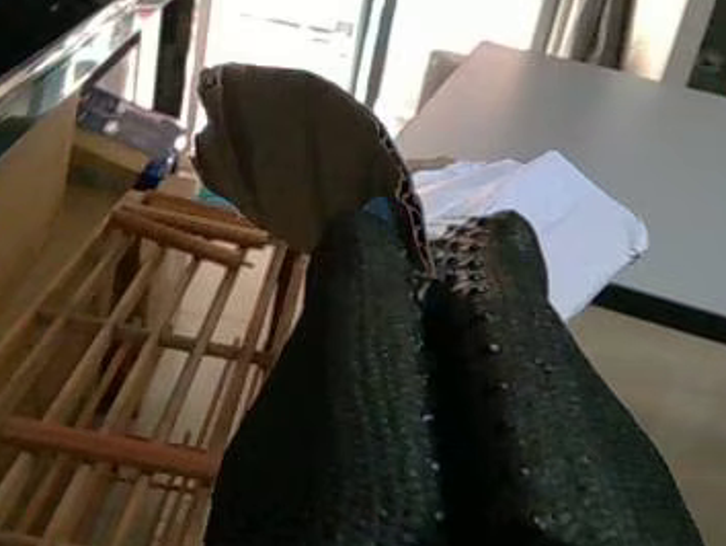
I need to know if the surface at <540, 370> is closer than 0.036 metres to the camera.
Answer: No
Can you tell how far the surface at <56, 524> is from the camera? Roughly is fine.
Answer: 0.58 metres
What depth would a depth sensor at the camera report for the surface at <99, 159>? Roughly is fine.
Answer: 1.11 metres
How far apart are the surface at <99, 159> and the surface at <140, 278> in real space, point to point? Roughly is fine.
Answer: 0.31 metres
